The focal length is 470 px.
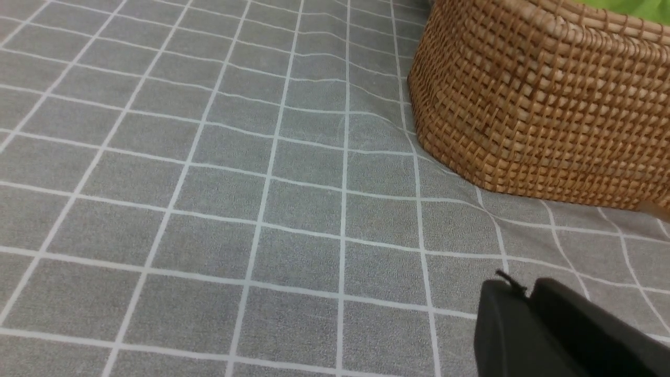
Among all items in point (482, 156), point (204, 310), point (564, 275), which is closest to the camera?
point (204, 310)

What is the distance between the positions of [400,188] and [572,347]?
0.214 metres

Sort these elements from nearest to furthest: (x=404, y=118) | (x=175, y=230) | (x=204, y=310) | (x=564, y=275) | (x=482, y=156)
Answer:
(x=204, y=310)
(x=175, y=230)
(x=564, y=275)
(x=482, y=156)
(x=404, y=118)

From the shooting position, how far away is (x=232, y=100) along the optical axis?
334mm

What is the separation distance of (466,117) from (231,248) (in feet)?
0.571

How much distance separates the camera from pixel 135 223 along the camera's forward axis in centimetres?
24.3

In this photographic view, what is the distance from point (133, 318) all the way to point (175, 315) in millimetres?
17

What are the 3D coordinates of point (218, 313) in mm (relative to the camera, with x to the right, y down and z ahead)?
(-56, 55, 220)

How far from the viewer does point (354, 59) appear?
41.6 cm

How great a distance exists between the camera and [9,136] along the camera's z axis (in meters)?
0.265

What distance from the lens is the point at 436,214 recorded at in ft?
0.964

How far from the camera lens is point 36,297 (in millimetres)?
206

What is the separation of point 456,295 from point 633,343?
17.8 centimetres

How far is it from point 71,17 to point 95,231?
21.5cm

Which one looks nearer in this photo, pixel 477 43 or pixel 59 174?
pixel 59 174

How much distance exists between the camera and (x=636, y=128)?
11.55 inches

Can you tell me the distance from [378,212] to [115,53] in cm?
22.3

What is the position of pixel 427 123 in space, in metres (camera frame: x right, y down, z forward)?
(0.064, -0.051, 0.340)

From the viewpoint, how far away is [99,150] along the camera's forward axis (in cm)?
27.3

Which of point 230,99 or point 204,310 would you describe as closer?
point 204,310

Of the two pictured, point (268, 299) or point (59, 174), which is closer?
point (268, 299)

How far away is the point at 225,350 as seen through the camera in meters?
0.209

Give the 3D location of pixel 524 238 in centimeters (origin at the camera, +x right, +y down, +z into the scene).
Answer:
(11.7, 2.8, 29.8)
